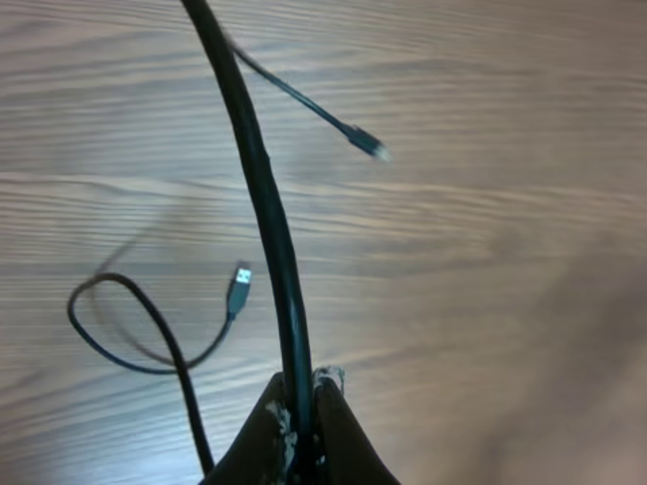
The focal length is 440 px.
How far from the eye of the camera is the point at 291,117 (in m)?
0.391

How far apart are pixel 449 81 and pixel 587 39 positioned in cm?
16.6

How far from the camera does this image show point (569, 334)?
49.6 cm

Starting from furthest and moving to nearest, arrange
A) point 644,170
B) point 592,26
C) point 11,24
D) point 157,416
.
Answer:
point 644,170
point 592,26
point 157,416
point 11,24

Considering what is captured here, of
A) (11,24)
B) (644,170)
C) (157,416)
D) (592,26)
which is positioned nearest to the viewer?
(11,24)

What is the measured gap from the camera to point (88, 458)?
37.8cm

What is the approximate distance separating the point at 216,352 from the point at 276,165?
0.179 meters

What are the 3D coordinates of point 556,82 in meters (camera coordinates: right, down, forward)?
(0.239, -0.165, 0.455)

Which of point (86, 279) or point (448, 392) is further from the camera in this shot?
point (448, 392)

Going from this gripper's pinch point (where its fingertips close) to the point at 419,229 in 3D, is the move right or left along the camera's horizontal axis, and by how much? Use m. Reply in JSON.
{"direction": "right", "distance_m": 0.098}

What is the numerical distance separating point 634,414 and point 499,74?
17.12 inches

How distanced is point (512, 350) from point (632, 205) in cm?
21.4

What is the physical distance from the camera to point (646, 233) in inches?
19.99

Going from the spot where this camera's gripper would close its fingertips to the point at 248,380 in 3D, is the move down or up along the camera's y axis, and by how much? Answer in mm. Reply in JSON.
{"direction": "down", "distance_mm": 95}

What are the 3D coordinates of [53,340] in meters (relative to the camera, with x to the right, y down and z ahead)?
(-0.228, 0.082, 0.360)

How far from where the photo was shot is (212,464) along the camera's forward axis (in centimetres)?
40.7

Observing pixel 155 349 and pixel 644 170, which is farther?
pixel 644 170

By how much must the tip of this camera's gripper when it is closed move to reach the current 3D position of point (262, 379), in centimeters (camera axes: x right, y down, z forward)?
(-5.4, 9.5, 31.6)

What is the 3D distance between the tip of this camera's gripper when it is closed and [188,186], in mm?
312

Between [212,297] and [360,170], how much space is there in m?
0.179

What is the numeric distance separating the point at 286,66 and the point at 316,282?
19.6 centimetres

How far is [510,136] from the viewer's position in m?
0.449

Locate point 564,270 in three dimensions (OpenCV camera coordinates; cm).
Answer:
(26.2, 3.0, 48.4)

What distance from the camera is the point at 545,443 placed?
505mm

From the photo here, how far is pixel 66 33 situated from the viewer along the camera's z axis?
0.337 meters

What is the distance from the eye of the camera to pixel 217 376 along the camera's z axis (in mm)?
399
